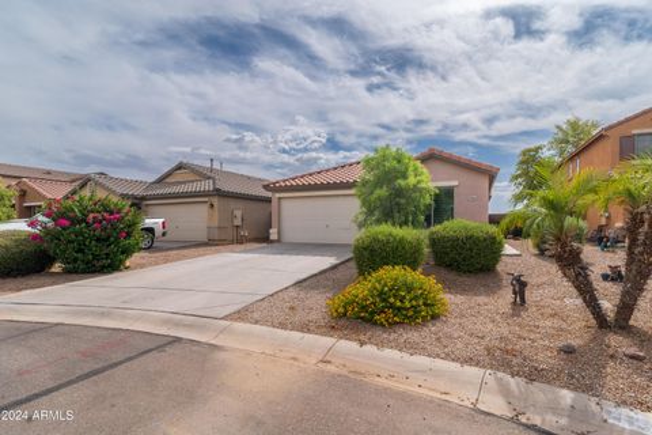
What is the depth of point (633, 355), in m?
3.945
